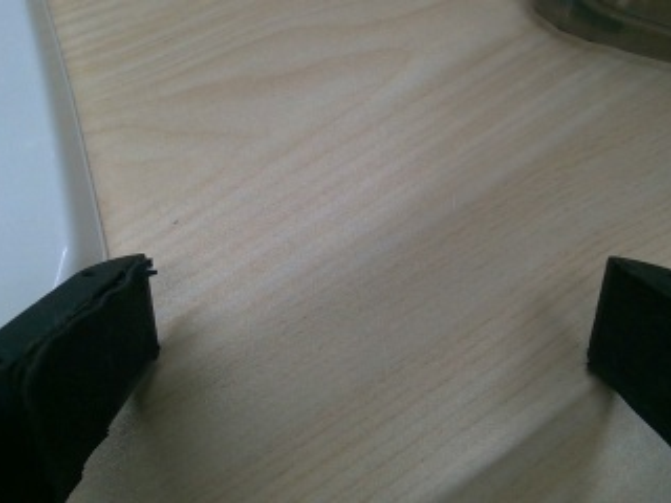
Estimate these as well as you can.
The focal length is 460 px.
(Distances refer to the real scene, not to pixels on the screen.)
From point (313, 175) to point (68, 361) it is 73 mm.
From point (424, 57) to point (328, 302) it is 83 mm.
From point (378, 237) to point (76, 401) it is 71 mm.
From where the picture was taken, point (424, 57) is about 137 mm away.
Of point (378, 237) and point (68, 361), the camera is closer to point (68, 361).
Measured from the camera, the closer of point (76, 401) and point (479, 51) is point (76, 401).
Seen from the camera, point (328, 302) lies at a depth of 104 mm.
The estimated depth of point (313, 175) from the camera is 119 mm.
